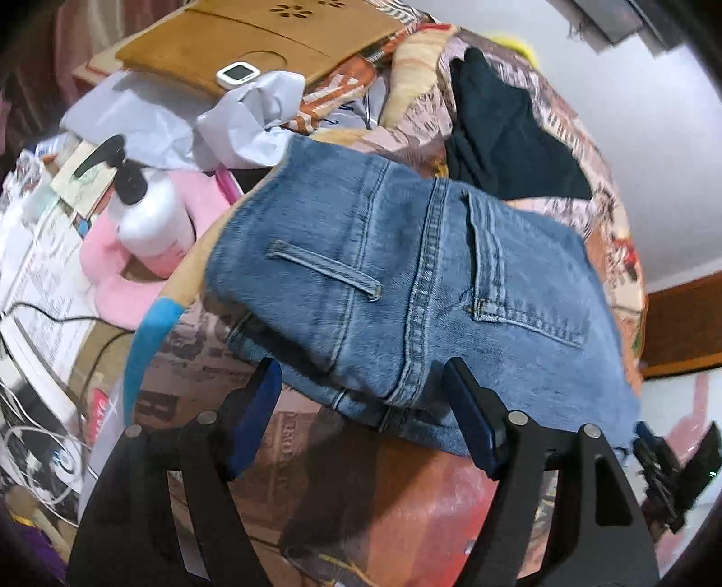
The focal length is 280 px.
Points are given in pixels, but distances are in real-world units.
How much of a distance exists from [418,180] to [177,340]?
0.627ft

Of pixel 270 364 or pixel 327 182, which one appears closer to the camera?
pixel 270 364

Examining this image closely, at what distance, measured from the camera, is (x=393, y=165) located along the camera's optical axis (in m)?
0.184

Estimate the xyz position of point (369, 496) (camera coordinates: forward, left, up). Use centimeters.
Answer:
(10.5, -0.4, -9.6)

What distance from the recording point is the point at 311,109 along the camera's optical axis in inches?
12.33

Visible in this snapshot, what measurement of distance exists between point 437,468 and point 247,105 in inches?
12.72

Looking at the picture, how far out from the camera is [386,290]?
132 mm

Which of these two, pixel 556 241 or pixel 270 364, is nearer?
pixel 270 364

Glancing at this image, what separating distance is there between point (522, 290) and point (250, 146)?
0.895 feet

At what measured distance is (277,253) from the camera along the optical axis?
0.408 ft

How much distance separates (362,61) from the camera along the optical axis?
0.365 m

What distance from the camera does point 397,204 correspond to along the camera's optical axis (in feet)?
0.539

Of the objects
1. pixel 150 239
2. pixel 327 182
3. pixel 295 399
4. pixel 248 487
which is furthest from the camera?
pixel 150 239

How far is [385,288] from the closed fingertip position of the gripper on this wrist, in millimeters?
38

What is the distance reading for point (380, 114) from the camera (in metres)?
0.310

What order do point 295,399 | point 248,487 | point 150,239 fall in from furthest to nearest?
point 150,239, point 295,399, point 248,487

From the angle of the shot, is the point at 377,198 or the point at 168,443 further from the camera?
the point at 377,198

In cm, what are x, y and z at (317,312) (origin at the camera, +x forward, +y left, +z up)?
(12.0, 1.9, -0.9)

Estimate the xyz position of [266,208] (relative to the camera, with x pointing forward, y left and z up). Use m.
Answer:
(0.136, 0.050, 0.044)

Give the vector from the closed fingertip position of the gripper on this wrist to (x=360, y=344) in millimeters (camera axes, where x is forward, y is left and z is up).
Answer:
(-13, 0, 12)

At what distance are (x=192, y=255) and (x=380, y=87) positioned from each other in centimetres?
37.0

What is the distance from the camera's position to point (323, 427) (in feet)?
0.412

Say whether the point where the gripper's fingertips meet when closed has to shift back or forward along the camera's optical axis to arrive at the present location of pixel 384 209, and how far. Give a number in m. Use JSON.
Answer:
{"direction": "forward", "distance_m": 0.029}

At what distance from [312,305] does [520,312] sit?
0.116 metres

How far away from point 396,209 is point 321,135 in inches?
5.03

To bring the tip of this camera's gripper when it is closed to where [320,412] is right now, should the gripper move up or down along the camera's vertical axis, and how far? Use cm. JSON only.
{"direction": "down", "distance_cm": 2.6}

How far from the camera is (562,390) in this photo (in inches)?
5.24
